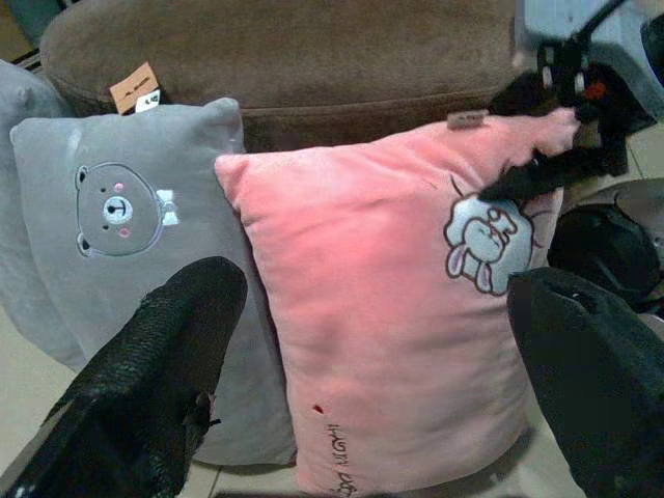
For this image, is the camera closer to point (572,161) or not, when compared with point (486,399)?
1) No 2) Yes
2
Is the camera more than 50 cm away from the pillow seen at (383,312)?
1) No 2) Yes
1
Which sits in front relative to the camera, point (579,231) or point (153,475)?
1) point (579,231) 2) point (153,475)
2
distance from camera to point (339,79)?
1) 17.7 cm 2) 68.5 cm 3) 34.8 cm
3
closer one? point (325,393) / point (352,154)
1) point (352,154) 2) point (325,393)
1
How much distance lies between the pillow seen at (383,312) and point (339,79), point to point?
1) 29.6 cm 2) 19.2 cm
2
